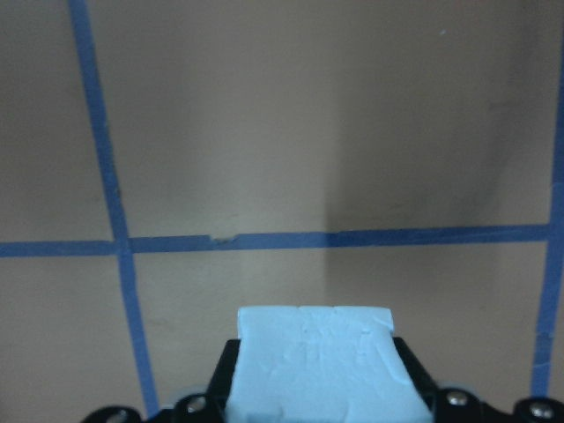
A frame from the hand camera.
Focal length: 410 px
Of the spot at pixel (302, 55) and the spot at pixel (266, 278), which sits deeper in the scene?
spot at pixel (266, 278)

